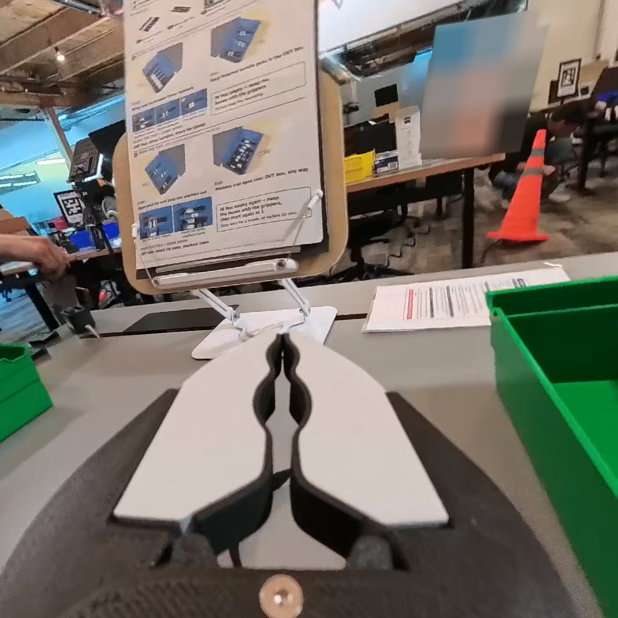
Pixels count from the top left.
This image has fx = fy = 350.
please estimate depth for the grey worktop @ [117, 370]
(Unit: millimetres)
about 585 mm

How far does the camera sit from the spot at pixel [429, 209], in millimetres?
about 4509 mm

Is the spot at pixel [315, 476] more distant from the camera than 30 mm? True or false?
true

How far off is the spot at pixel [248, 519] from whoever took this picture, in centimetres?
about 6.6 cm

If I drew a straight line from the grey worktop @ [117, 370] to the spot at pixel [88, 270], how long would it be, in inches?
about 92.2 in

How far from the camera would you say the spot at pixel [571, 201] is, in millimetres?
about 3633 mm

